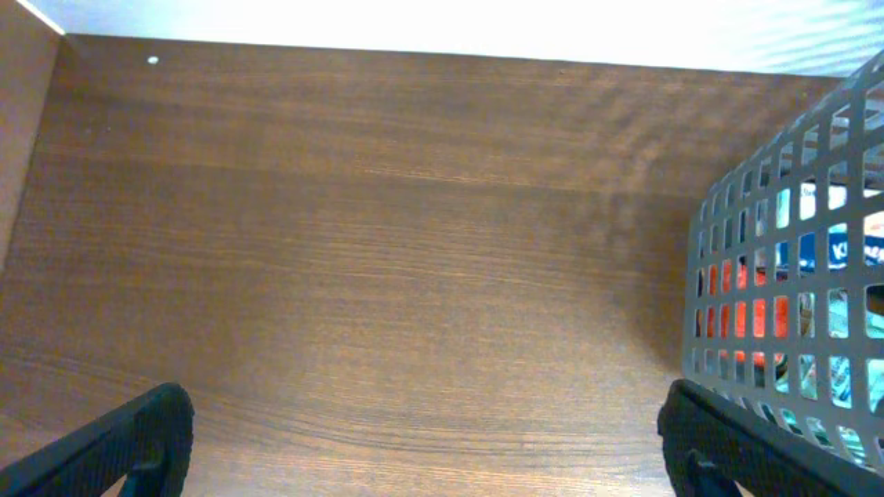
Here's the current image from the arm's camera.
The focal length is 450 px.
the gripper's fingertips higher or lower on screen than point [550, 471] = higher
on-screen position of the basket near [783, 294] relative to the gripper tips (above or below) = above
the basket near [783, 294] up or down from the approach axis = down
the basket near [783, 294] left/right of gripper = right
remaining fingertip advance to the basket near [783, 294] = 17 cm
